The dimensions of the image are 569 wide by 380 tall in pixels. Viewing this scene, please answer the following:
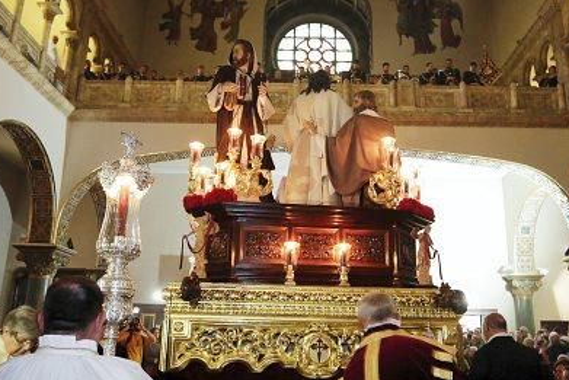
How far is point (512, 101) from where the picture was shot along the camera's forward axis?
1222 centimetres

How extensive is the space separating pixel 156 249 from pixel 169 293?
1254cm

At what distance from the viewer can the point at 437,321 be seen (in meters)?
3.28

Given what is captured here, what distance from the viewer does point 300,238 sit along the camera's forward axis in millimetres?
4021

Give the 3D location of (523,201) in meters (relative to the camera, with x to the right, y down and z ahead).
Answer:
(6.28, 0.30, 14.44)

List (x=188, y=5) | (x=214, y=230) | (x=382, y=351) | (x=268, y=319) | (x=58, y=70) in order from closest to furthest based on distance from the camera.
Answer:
(x=382, y=351)
(x=268, y=319)
(x=214, y=230)
(x=58, y=70)
(x=188, y=5)

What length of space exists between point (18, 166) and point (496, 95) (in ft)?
39.1

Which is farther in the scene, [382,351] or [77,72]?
[77,72]

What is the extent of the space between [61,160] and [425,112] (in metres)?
7.94

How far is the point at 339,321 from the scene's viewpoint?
3249 mm

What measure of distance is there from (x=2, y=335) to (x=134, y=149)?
1.55 meters

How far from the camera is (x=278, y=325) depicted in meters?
3.21

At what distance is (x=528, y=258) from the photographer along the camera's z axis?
14606mm

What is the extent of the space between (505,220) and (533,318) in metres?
2.66

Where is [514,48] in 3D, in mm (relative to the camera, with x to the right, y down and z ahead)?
(6489, -3976, 15489)

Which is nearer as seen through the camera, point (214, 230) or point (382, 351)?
point (382, 351)

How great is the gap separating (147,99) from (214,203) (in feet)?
30.1

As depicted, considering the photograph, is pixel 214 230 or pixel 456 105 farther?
pixel 456 105

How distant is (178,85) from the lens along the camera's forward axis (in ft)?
40.8

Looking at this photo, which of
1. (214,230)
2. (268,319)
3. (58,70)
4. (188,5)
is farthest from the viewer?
(188,5)

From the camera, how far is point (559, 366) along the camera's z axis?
4405mm

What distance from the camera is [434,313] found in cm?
330

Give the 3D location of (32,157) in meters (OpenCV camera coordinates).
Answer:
(-5.10, -0.65, 11.55)
